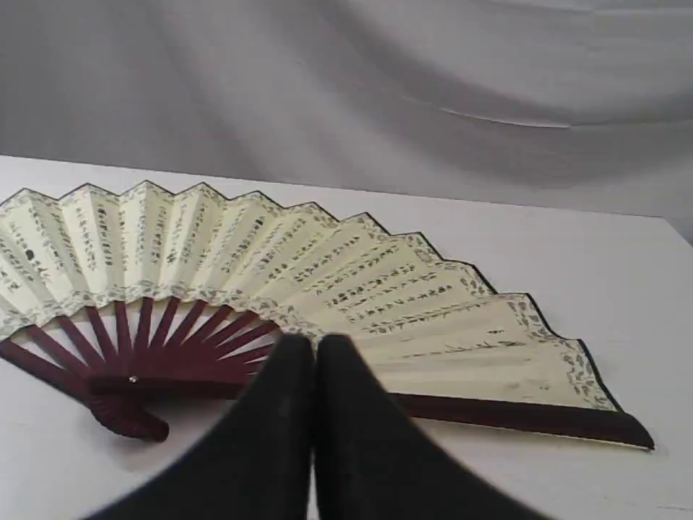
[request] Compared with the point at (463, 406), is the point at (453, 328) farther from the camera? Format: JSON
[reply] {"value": true}
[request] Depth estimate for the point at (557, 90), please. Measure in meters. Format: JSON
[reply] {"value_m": 1.44}
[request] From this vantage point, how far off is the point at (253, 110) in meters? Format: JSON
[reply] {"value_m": 1.42}
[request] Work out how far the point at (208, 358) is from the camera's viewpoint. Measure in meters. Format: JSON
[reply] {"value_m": 0.41}
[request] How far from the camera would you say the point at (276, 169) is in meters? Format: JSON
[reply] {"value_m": 1.49}
